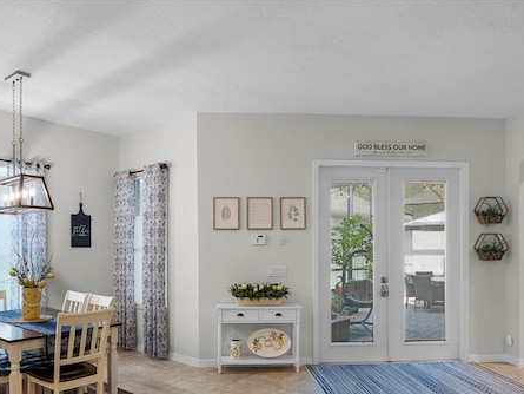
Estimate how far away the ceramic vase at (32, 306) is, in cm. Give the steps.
Edges: (31, 287), (30, 321)
Actual span ~ 29.0 cm
Span in the image = sqrt((31 - 30)**2 + (321 - 287)**2) = 34 px
Focal length ~ 420 px
Distance from the camera = focal length * actual span / span in the image = 420 * 29.0 / 34 = 358.2 cm
